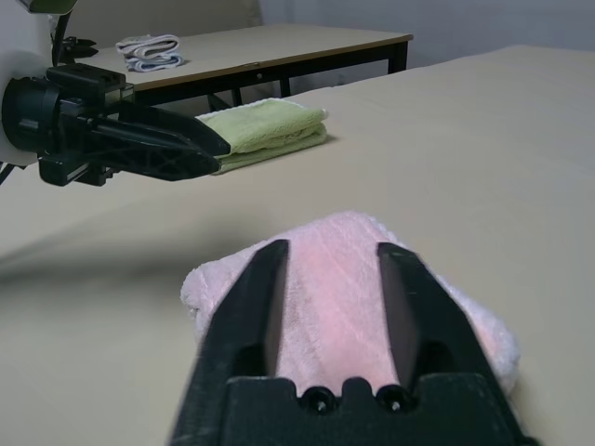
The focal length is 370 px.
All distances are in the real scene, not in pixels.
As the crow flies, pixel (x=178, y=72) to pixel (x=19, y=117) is 980 mm.
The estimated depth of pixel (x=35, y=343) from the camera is 240 mm.
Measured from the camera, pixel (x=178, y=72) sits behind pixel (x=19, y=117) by 876 mm.
